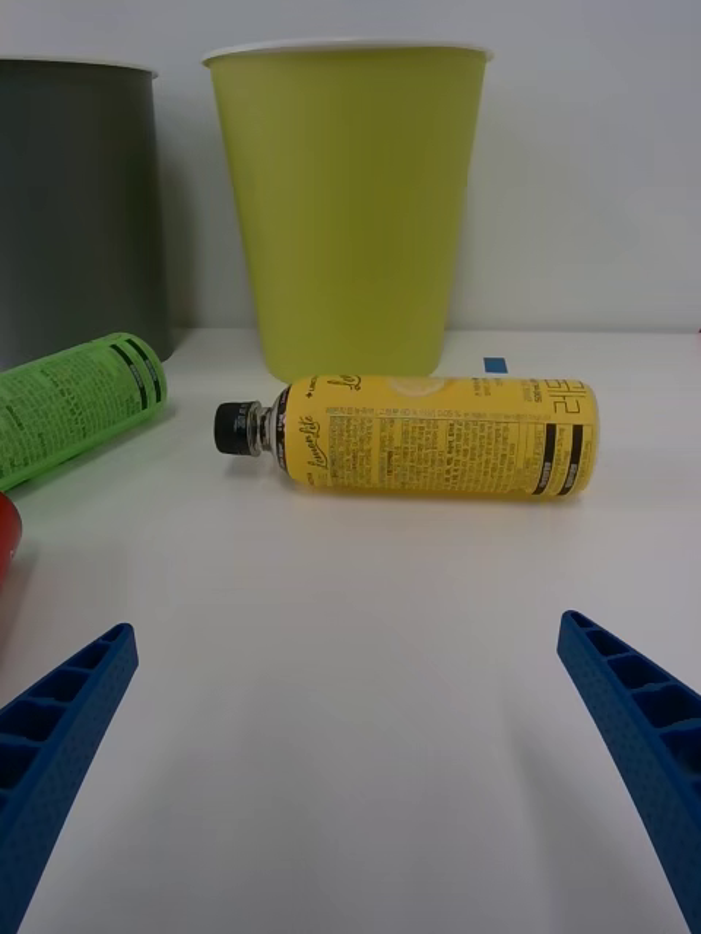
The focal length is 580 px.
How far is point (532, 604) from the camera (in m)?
0.253
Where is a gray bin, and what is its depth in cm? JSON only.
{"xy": [81, 205], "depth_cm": 42.2}
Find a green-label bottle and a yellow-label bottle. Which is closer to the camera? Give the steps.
Green-label bottle: pixel (72, 406), depth ≈ 34.4 cm
Yellow-label bottle: pixel (422, 434), depth ≈ 29.6 cm
Compare the depths: 29.6 < 34.4
Answer: yellow-label bottle
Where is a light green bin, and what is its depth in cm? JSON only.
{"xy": [352, 205], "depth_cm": 38.2}
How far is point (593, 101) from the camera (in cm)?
49.3
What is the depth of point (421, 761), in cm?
19.1
